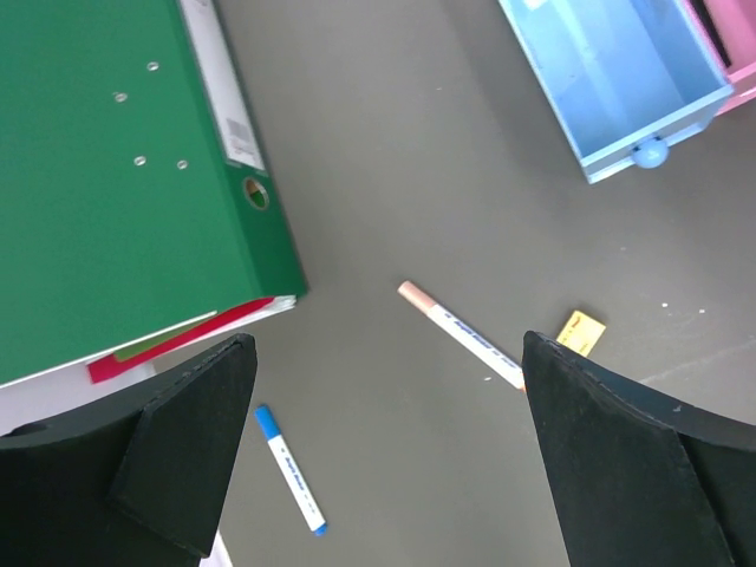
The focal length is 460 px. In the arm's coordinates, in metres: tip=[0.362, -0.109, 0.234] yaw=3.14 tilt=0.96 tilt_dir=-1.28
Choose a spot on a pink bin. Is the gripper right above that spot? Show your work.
Pink bin: at (734, 23)
Going straight down, the gripper lands at: (499, 316)
Gap right in the picture ≈ 0.145 m
Gap up in the picture ≈ 0.181 m
Picture right, in the arm's axes = (cos(yaw), sin(yaw)) = (cos(3.14), sin(3.14)) = (-1.000, 0.002)
Picture up, in the arm's axes = (-sin(yaw), cos(yaw)) = (-0.002, -1.000)
Move = gap right * picture right + gap up * picture up = 0.145 * (-1.000, 0.002) + 0.181 * (-0.002, -1.000) = (-0.145, -0.181) m
New position = tip + move = (0.362, -0.109) + (-0.145, -0.181) = (0.217, -0.290) m
Distance to move = sqrt((-0.145)^2 + (-0.181)^2) = 0.232 m
Lined up (within 0.02 m)? 0.232 >= 0.02, so no
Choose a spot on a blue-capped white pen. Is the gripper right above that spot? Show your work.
Blue-capped white pen: at (287, 466)
Going straight down, the gripper lands at: (499, 316)
Gap right in the picture ≈ -0.188 m
Gap up in the picture ≈ -0.135 m
Picture right, in the arm's axes = (cos(yaw), sin(yaw)) = (cos(3.14), sin(3.14)) = (-1.000, 0.002)
Picture up, in the arm's axes = (-sin(yaw), cos(yaw)) = (-0.002, -1.000)
Move = gap right * picture right + gap up * picture up = -0.188 * (-1.000, 0.002) + (-0.135) * (-0.002, -1.000) = (0.188, 0.135) m
New position = tip + move = (0.362, -0.109) + (0.188, 0.135) = (0.550, 0.026) m
Distance to move = sqrt(0.188^2 + 0.135^2) = 0.231 m
Lined up (within 0.02 m)? 0.231 >= 0.02, so no
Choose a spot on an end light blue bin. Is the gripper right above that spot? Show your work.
End light blue bin: at (633, 83)
Going straight down, the gripper lands at: (499, 316)
Gap right in the picture ≈ 0.092 m
Gap up in the picture ≈ 0.156 m
Picture right, in the arm's axes = (cos(yaw), sin(yaw)) = (cos(3.14), sin(3.14)) = (-1.000, 0.002)
Picture up, in the arm's axes = (-sin(yaw), cos(yaw)) = (-0.002, -1.000)
Move = gap right * picture right + gap up * picture up = 0.092 * (-1.000, 0.002) + 0.156 * (-0.002, -1.000) = (-0.092, -0.156) m
New position = tip + move = (0.362, -0.109) + (-0.092, -0.156) = (0.270, -0.265) m
Distance to move = sqrt((-0.092)^2 + (-0.156)^2) = 0.181 m
Lined up (within 0.02 m)? 0.181 >= 0.02, so no
